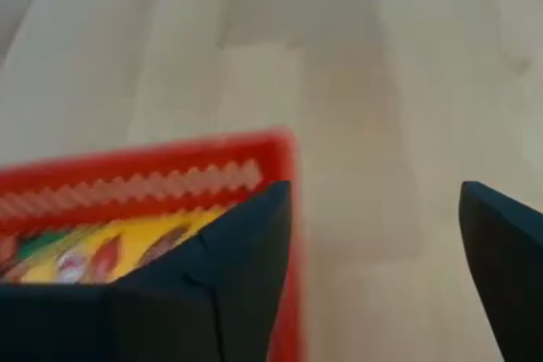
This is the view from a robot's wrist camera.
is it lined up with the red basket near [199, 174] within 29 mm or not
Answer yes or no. no
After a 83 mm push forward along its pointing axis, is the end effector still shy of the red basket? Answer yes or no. no
